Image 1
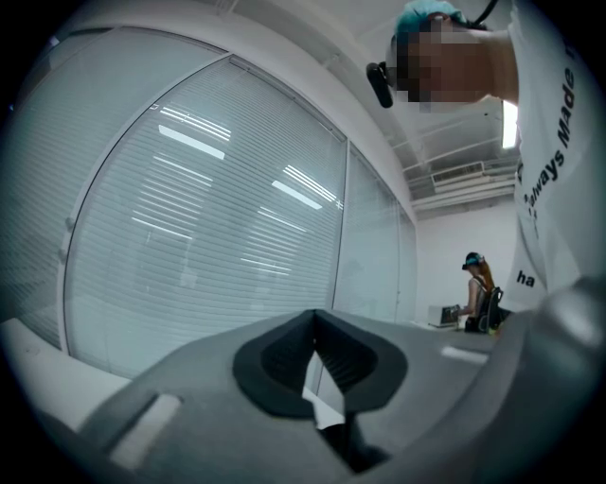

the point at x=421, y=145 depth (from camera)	202 cm.
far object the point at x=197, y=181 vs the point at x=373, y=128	The point at x=373, y=128.
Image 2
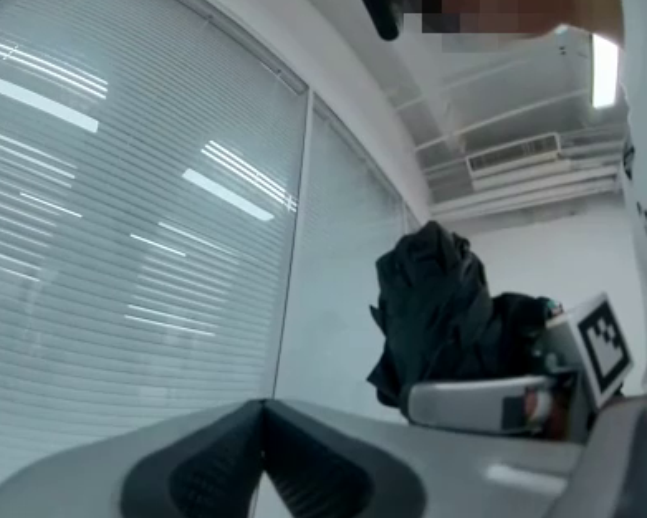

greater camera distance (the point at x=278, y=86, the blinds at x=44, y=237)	The point at x=278, y=86.
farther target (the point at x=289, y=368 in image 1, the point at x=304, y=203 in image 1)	The point at x=304, y=203 in image 1.
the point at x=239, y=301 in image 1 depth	59 cm.
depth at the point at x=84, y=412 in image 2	34 cm.
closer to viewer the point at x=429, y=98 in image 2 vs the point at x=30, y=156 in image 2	The point at x=30, y=156 in image 2.
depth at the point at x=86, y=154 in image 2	44 cm.
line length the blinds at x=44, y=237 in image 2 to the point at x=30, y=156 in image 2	22 cm.
